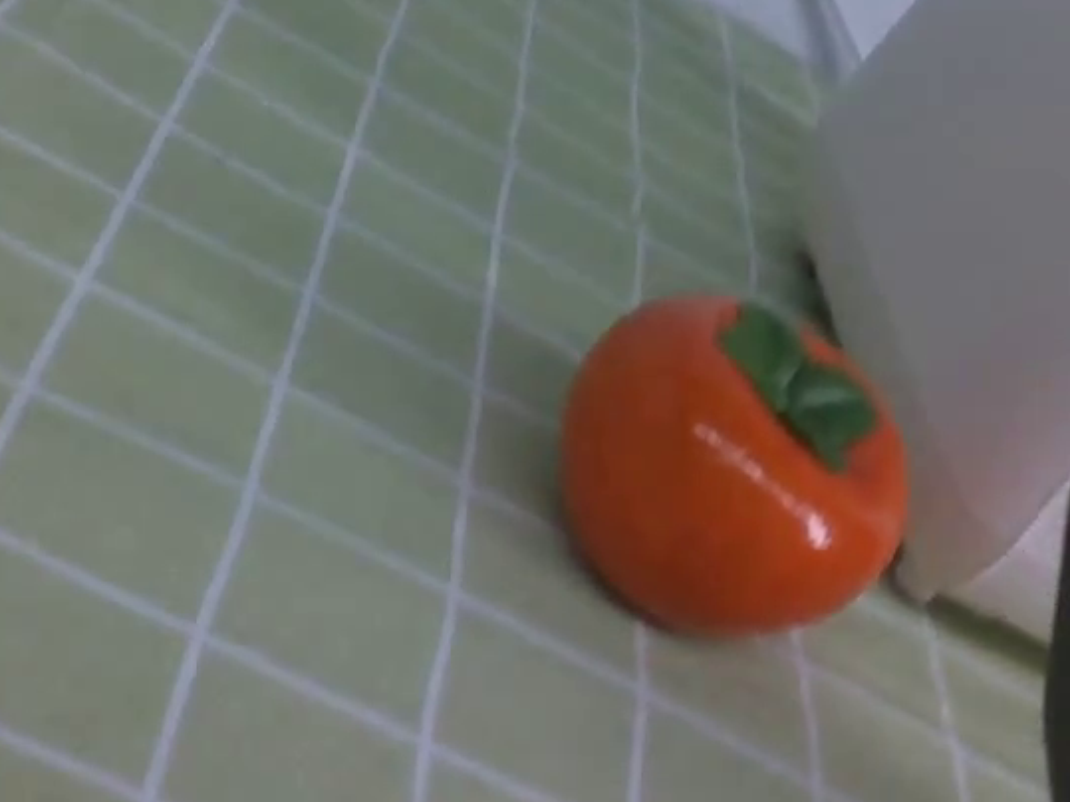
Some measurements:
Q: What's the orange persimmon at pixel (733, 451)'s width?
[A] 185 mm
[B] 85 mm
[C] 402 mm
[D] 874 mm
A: B
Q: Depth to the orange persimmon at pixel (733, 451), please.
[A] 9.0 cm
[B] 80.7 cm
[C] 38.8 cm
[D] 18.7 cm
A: C
